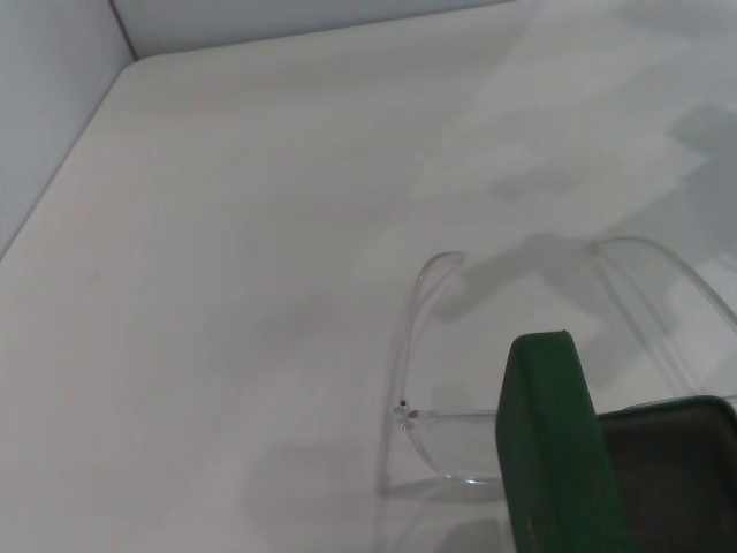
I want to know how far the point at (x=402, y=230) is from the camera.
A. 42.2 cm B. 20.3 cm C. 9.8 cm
A
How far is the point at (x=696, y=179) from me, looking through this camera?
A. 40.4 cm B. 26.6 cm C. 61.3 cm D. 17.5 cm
A
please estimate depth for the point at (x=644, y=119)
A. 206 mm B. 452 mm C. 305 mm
B
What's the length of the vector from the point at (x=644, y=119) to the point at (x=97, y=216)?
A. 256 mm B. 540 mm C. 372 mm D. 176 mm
C
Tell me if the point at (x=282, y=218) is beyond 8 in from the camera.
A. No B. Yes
B
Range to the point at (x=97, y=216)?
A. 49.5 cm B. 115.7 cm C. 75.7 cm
A
